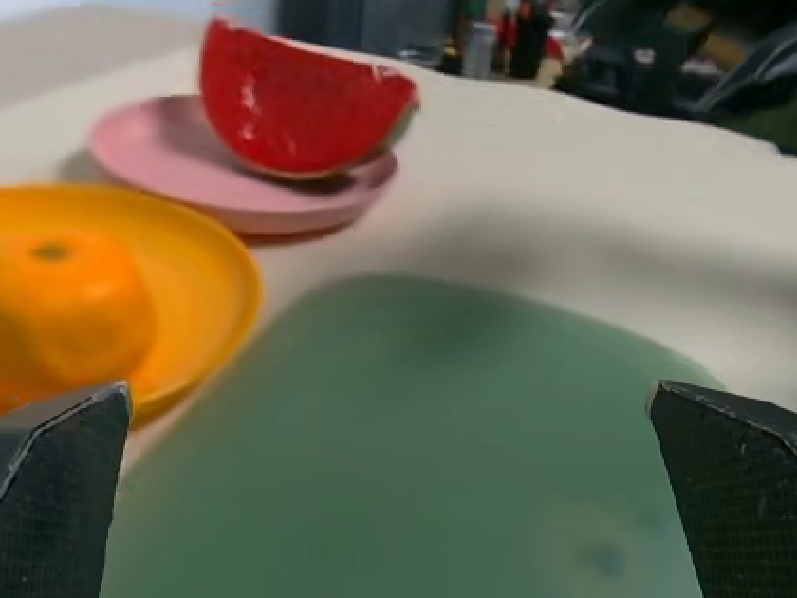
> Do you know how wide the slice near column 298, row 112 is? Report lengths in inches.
3.1in wide.
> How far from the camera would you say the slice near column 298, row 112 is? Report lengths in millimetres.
I'd say 464mm.
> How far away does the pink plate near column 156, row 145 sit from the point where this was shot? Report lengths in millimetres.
Roughly 493mm from the viewpoint.
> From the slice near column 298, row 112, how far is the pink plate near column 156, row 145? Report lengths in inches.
I get 3.9in.
